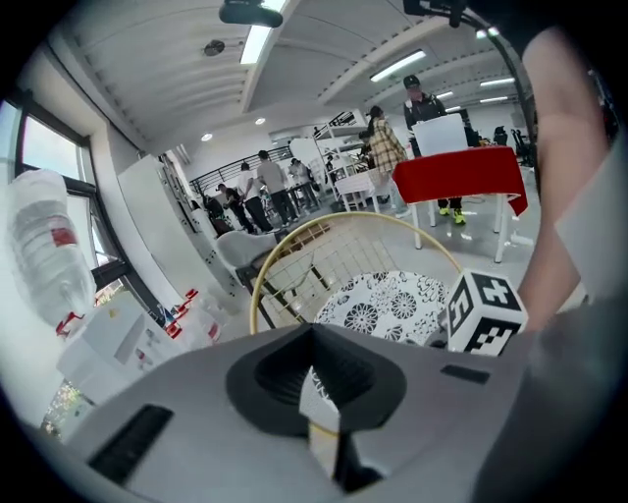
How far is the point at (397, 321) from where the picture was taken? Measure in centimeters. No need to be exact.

34 centimeters

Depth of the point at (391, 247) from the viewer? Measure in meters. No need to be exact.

1.44 meters

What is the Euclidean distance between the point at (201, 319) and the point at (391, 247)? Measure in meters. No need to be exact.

1.84 meters

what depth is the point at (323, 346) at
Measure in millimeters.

89 millimeters

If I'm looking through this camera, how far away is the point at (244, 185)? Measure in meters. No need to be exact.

2.43 meters

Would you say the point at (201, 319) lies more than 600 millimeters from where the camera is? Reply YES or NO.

YES

